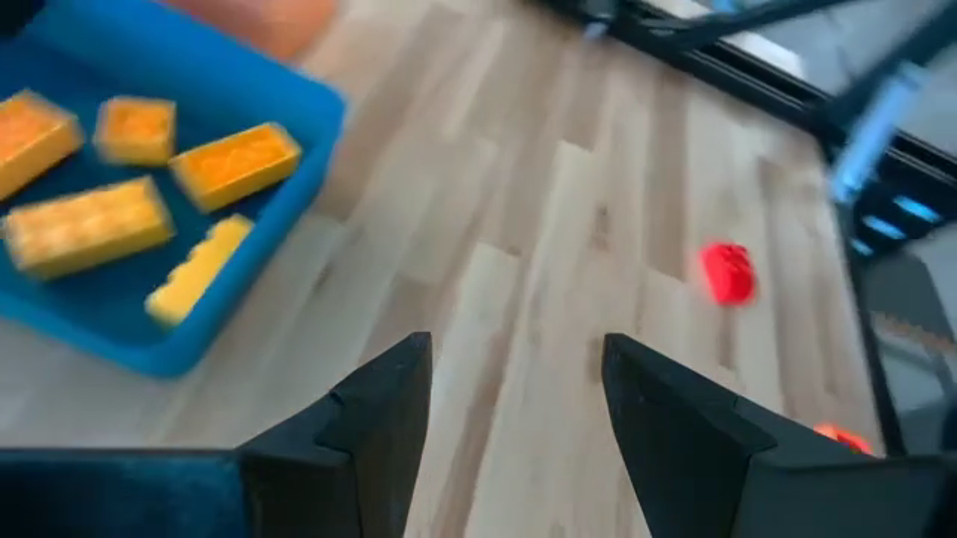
Which gripper-frame move puts the fingers right at the pale orange bin at pixel 277,24 (inches)? Answer in a sentence.
In the end effector's own frame, reaching the pale orange bin at pixel 277,24 takes a move of 6.2 inches left, 4.2 inches up and 11.2 inches forward.

